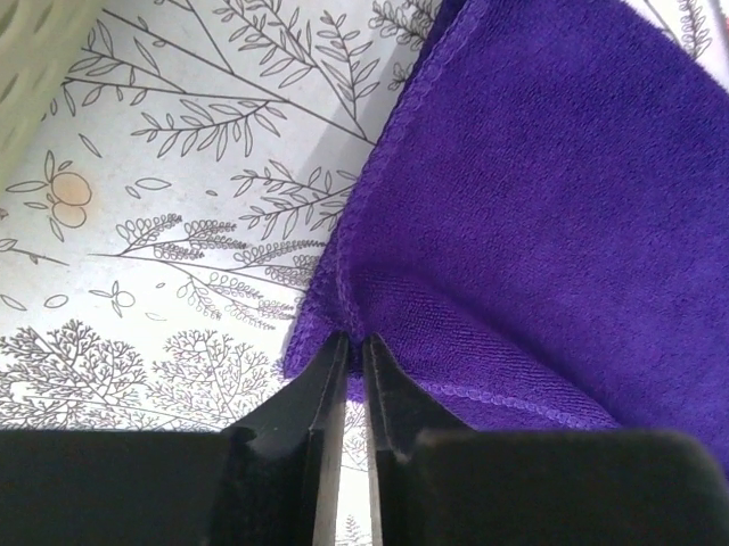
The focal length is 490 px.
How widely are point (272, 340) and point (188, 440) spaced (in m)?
0.138

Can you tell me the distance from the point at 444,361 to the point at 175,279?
91 mm

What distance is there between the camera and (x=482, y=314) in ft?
0.566

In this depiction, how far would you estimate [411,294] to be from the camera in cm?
16.1

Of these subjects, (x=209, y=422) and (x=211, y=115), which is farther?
(x=209, y=422)

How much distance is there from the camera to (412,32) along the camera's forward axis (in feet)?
0.433

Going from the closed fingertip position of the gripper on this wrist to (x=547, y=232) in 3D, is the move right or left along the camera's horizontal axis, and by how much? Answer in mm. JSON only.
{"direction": "right", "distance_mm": 64}

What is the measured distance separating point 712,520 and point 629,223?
0.156 m

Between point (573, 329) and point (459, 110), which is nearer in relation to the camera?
point (459, 110)

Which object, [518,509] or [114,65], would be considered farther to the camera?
[114,65]

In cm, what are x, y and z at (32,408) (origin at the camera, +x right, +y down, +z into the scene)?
(-11.4, 4.7, 16.5)

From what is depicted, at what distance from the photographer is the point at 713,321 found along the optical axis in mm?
195

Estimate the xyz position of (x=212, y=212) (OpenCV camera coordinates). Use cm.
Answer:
(-4.5, -1.8, 14.5)

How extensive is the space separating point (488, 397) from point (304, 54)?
0.126 meters

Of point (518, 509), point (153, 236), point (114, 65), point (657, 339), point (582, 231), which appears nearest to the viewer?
point (518, 509)

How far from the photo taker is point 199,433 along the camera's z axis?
0.111 feet

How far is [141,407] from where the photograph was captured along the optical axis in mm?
173

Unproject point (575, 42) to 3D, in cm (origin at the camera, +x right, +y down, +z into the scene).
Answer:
(5.9, -6.5, 13.7)

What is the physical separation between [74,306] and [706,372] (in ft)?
0.806

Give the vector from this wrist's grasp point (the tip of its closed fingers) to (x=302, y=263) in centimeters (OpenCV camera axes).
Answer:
(-1.7, -2.4, 0.9)

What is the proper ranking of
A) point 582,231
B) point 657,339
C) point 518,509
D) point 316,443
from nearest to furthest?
point 518,509, point 316,443, point 582,231, point 657,339

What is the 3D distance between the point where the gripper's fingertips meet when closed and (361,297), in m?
0.015

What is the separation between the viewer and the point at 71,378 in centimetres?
16.2

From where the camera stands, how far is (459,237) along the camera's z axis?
0.519 feet

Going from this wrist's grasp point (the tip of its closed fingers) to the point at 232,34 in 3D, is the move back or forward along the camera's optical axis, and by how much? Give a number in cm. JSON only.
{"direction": "back", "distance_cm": 2.4}

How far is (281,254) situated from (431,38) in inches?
2.99

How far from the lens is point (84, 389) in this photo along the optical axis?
6.50 inches
